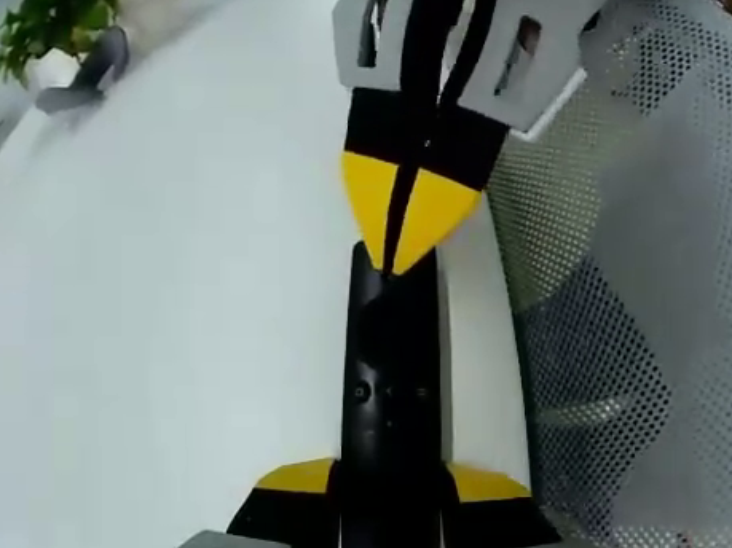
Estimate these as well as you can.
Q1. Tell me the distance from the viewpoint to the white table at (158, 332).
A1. 15.5 cm

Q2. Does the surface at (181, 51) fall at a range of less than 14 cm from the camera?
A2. No

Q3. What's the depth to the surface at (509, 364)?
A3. 13.2 cm

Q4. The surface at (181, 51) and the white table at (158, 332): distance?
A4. 40.4 cm

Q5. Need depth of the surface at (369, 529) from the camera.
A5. 8.4 cm

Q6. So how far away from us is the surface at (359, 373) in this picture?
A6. 11.9 cm

